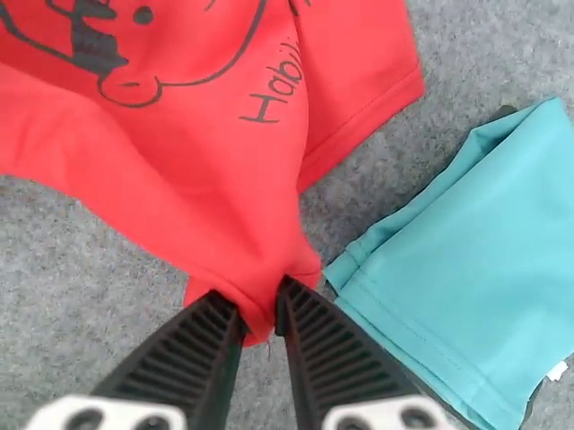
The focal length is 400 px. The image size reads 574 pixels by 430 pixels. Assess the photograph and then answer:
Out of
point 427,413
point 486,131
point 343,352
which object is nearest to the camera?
point 427,413

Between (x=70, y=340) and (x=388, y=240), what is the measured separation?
0.184m

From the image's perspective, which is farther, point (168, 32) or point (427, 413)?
point (168, 32)

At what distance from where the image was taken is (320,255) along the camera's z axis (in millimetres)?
250

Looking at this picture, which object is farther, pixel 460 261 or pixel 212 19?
pixel 460 261

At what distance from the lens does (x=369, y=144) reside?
0.825 ft

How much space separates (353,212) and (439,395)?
0.116 meters

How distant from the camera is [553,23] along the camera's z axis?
0.903 ft

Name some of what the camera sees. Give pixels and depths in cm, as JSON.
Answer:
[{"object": "folded teal shirt", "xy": [448, 287], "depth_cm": 22.9}]

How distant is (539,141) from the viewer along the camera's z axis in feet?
0.720

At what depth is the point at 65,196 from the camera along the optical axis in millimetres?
216

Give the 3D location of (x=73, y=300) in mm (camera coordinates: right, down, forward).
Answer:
(-121, 46, 221)

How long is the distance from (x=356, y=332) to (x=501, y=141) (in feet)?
0.616

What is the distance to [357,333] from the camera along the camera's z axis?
0.332 feet

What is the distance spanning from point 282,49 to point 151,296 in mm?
150

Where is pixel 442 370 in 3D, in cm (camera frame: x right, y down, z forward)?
(8.2, 8.7, 22.7)

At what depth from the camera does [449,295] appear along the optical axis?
0.230 metres

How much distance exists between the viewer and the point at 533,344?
0.241 meters
